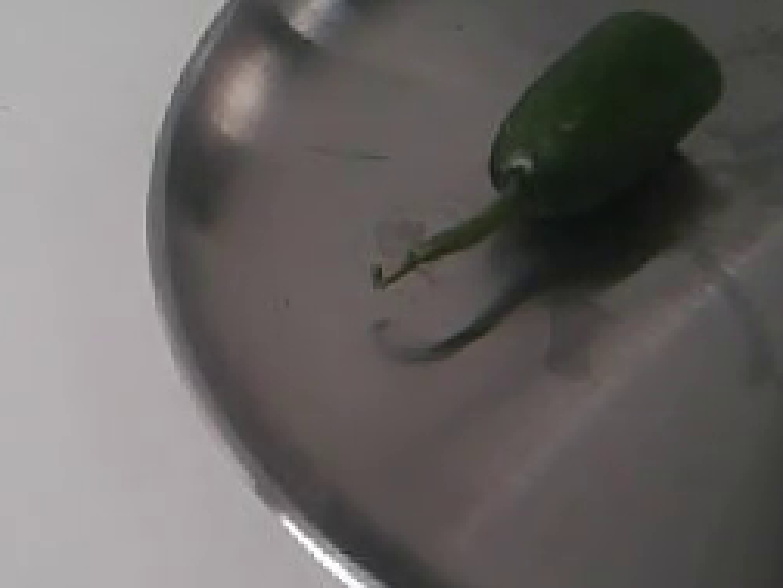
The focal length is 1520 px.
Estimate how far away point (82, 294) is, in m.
0.307
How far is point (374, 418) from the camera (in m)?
0.273
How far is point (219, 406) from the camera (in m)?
0.270
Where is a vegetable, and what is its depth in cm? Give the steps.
Location: (613, 107)
Opposite edges: (501, 128), (590, 209)
Apparent size = sqrt((590 - 501)^2 + (209 - 128)^2) = 120 px
Physical size ≈ 2.3 cm
Distance from the camera = focal length * physical size / apparent size = 1520 * 2.3 / 120 = 29.1 cm
